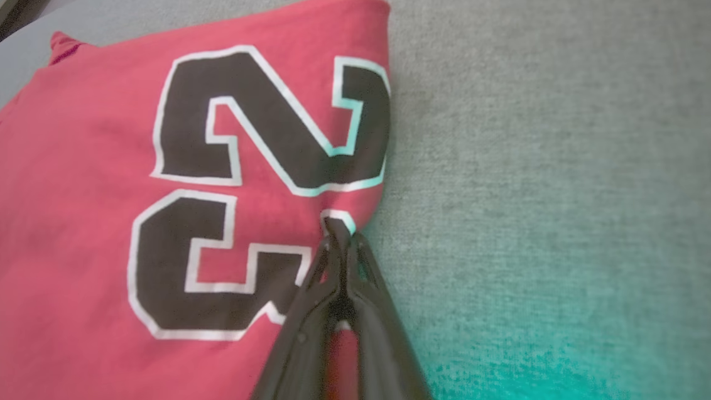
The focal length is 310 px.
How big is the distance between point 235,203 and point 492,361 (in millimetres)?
78

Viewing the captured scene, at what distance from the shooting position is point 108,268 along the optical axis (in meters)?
0.089

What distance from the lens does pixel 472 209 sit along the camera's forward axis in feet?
0.290

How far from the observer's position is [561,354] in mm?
71

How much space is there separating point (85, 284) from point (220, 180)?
54mm

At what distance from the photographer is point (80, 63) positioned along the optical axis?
0.128 meters

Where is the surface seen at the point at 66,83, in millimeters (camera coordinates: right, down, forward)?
(-124, -51, 125)

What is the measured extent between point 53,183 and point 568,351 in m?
0.166

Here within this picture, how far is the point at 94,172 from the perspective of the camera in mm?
97

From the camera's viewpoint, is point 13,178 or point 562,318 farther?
point 13,178

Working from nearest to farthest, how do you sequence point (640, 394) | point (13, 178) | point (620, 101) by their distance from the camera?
1. point (640, 394)
2. point (620, 101)
3. point (13, 178)

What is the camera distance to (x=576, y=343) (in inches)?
2.82

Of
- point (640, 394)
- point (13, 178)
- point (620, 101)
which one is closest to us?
point (640, 394)

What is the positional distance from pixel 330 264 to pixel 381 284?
0.014 metres

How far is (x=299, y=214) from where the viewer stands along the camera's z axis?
0.282 ft

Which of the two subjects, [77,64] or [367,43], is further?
[77,64]

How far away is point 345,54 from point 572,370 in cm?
9.9

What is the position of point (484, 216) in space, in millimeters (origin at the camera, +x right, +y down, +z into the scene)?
(36, 5, 87)

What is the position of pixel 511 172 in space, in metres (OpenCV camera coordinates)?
(0.044, -0.008, 0.089)

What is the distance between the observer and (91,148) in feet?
0.331

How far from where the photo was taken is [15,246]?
4.15 inches

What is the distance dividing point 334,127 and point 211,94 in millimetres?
39

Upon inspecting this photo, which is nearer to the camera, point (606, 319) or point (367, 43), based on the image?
point (606, 319)
